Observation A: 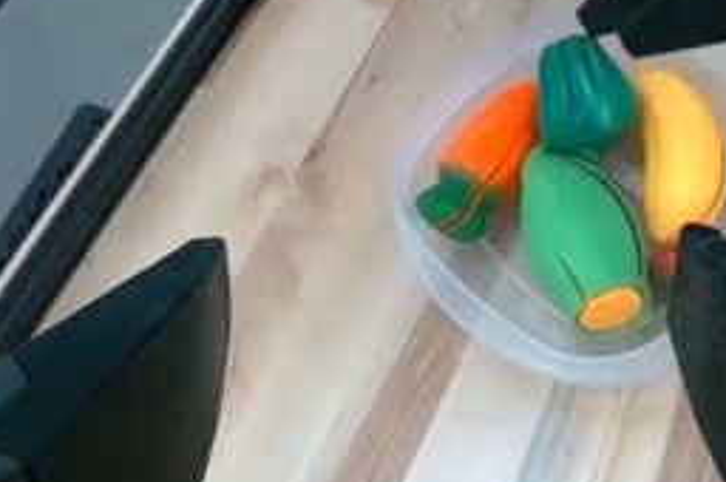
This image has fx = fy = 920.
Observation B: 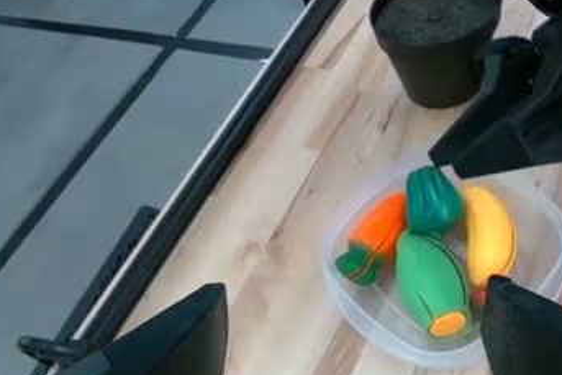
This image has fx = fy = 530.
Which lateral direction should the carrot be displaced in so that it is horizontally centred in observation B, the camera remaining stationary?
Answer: left
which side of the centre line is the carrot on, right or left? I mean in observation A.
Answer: right
